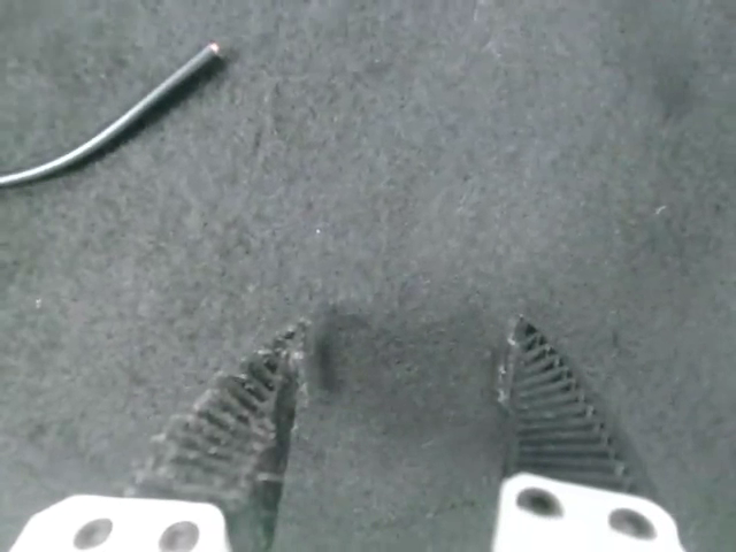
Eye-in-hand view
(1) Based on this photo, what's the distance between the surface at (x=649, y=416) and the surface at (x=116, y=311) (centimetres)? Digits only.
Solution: 14.0
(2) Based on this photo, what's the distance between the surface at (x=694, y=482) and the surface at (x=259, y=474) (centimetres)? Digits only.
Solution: 12.5
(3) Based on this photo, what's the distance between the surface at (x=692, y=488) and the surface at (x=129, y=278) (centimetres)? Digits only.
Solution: 15.9
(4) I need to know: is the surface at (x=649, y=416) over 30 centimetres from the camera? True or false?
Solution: false
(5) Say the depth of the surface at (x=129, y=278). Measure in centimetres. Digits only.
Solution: 12.5
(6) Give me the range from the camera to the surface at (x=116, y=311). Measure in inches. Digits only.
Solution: 5.0
